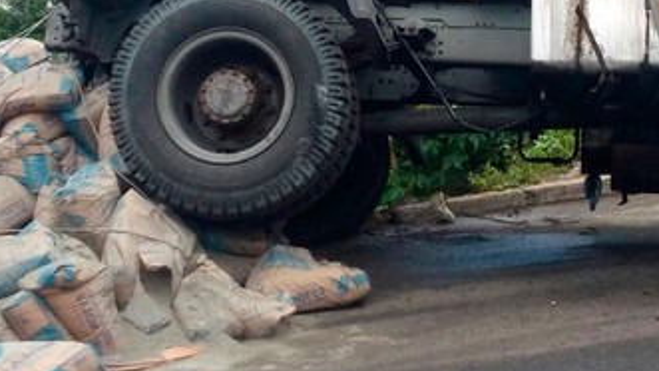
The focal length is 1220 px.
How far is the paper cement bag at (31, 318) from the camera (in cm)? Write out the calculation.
Edge pixels: (0, 300), (69, 337)
Real size: about 26.9 cm
Size in the image = sqrt((69 - 0)^2 + (337 - 300)^2) = 78 px
Distance from the camera = focal length * real size / size in the image = 1220 * 26.9 / 78 = 420.7 cm
